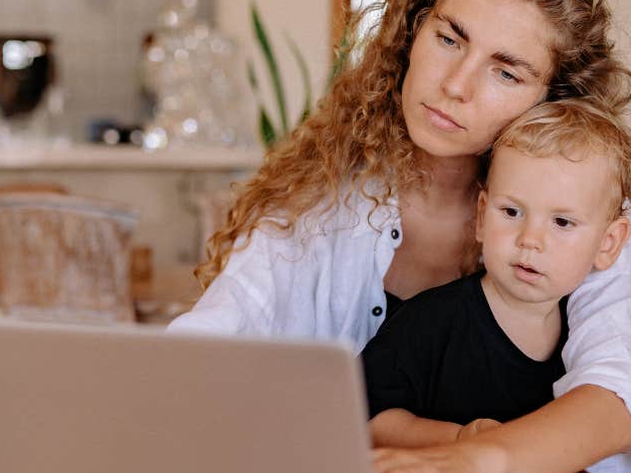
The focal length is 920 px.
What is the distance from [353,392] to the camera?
18.8 inches

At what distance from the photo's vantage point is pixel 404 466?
2.07ft

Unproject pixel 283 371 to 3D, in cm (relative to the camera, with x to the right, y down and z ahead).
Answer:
(-2, 7, 49)

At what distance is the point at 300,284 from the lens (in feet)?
4.09

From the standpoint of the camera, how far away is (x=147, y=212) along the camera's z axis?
5.00m

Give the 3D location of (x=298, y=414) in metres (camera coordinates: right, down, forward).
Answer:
(-0.01, 0.09, 0.50)

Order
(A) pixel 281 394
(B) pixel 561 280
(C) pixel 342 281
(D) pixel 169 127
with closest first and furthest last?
(A) pixel 281 394 → (B) pixel 561 280 → (C) pixel 342 281 → (D) pixel 169 127

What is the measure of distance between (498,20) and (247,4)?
14.4 ft

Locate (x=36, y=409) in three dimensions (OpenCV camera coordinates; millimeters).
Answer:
(-167, 104, 566)

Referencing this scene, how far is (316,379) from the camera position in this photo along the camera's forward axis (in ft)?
1.58

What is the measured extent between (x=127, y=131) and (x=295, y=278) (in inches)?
250

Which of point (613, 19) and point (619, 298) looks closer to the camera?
point (619, 298)

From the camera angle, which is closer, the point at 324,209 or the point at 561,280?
the point at 561,280

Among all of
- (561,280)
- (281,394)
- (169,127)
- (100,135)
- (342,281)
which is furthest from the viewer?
(100,135)

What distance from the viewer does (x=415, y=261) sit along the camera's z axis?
1264mm

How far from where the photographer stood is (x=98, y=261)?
2391 mm

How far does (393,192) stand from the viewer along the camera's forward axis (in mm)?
1234

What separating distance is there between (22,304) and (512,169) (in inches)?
70.8

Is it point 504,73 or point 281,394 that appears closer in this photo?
point 281,394

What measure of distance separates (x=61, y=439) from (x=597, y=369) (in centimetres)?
55

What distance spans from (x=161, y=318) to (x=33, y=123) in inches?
254

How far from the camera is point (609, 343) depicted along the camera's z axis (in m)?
0.94

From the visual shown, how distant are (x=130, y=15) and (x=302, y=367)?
8.18m
